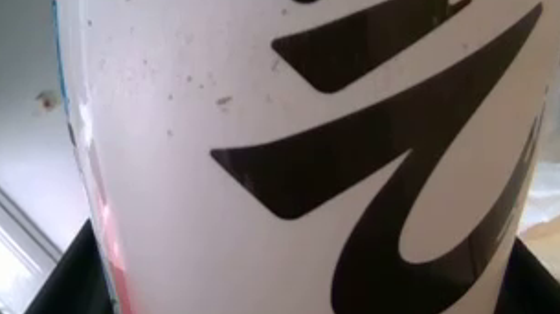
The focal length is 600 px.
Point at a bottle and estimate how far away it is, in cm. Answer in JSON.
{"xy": [311, 43], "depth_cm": 6.0}
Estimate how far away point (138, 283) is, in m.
0.078
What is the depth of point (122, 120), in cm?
6.8
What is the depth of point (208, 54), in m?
0.062
